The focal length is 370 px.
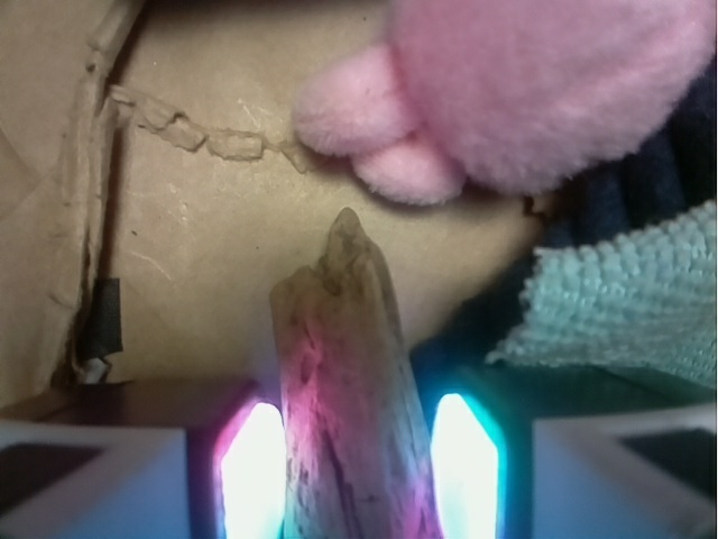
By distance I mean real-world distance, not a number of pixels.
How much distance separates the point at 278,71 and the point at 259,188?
0.020 metres

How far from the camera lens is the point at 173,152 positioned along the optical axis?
0.204 ft

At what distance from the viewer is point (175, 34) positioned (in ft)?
0.198

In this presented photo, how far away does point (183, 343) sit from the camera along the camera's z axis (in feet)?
0.213

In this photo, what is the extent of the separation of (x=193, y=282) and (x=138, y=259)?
1.0cm

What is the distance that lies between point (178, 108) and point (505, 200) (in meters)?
0.059

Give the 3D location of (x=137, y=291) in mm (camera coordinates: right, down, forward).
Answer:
(-36, 3, 64)

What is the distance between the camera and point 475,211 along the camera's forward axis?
65 mm

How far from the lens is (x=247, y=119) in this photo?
0.062 meters

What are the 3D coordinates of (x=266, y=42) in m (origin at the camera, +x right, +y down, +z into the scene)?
(-0.013, -0.040, 0.061)

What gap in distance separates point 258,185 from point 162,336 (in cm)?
3.2

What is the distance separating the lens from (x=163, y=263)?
64 millimetres

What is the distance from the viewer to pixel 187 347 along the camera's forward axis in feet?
0.214

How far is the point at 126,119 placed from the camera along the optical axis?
0.200 feet

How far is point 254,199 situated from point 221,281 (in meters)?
0.015

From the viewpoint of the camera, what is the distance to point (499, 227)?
66mm

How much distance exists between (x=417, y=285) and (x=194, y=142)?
46 mm

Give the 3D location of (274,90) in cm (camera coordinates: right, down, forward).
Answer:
(-1.1, -3.1, 6.2)
